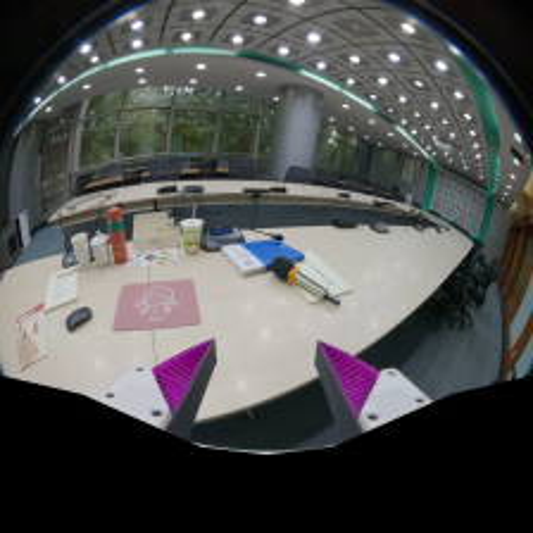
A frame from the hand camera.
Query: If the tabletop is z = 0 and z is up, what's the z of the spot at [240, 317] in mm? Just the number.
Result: 0
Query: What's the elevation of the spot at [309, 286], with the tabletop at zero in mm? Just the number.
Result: 31
